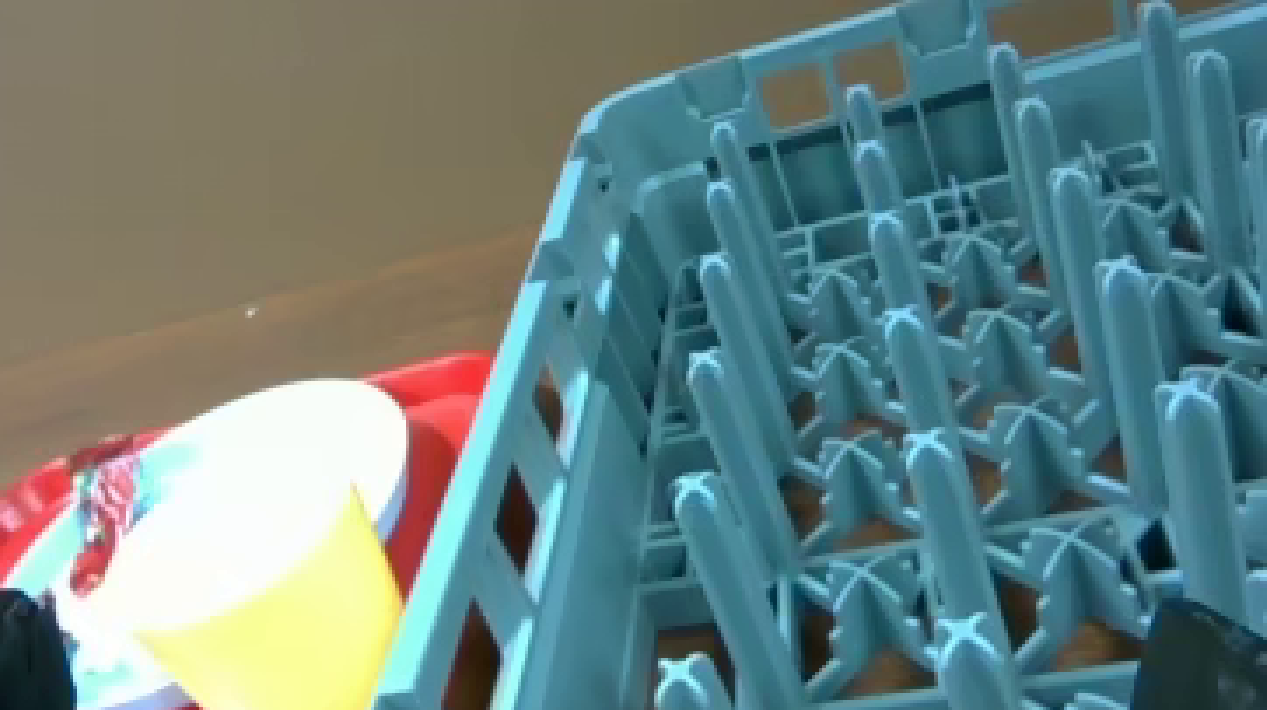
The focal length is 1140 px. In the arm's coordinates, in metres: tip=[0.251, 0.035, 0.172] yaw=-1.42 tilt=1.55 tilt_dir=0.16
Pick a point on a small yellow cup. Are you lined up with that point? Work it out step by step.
Small yellow cup: pixel (271, 606)
Where the gripper would land if lowered vertically: below the picture
Offset right in the picture ~ -0.129 m
Offset up in the picture ~ 0.155 m
Picture right, in the arm's axes = (cos(yaw), sin(yaw)) = (cos(-1.42), sin(-1.42)) = (0.150, -0.989)
Picture up, in the arm's axes = (-sin(yaw), cos(yaw)) = (0.989, 0.150)
Move = offset right * picture right + offset up * picture up = -0.129 * (0.150, -0.989) + 0.155 * (0.989, 0.150) = (0.134, 0.151) m
Target = tip + move = (0.251, 0.035) + (0.134, 0.151) = (0.385, 0.186) m
Distance to move = sqrt(0.134**2 + 0.151**2) = 0.202 m
Lined up (within 0.02 m)? 0.202 >= 0.02, so no
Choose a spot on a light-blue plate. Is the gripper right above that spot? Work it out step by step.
Light-blue plate: pixel (306, 431)
Where the gripper would land if lowered vertically: below the picture
Offset right in the picture ~ -0.197 m
Offset up in the picture ~ 0.345 m
Picture right, in the arm's axes = (cos(yaw), sin(yaw)) = (cos(-1.42), sin(-1.42)) = (0.150, -0.989)
Picture up, in the arm's axes = (-sin(yaw), cos(yaw)) = (0.989, 0.150)
Move = offset right * picture right + offset up * picture up = -0.197 * (0.150, -0.989) + 0.345 * (0.989, 0.150) = (0.312, 0.247) m
Target = tip + move = (0.251, 0.035) + (0.312, 0.247) = (0.563, 0.282) m
Distance to move = sqrt(0.312**2 + 0.247**2) = 0.398 m
Lined up (within 0.02 m)? 0.398 >= 0.02, so no
